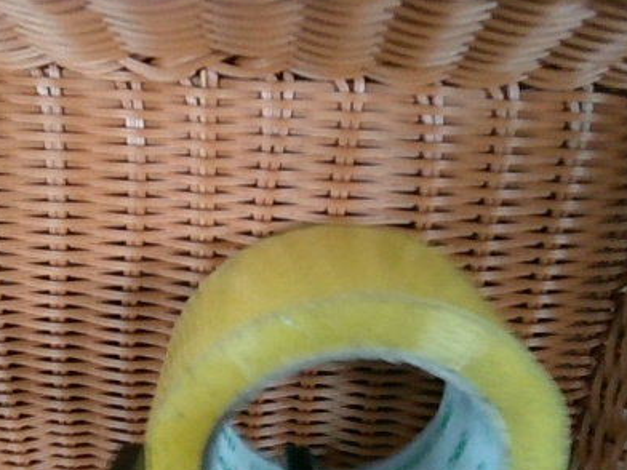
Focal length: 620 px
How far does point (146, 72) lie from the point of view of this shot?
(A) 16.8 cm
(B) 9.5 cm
(A)
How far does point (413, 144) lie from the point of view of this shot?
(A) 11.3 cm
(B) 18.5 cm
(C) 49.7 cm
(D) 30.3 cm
(B)
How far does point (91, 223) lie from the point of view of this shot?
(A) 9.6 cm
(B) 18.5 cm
(B)
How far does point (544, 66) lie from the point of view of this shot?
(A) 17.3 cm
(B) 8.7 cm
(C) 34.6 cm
(A)
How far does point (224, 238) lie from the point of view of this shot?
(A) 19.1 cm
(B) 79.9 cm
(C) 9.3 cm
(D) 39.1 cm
(A)
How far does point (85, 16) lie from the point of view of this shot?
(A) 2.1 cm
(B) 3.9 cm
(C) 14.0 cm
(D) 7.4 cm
(C)
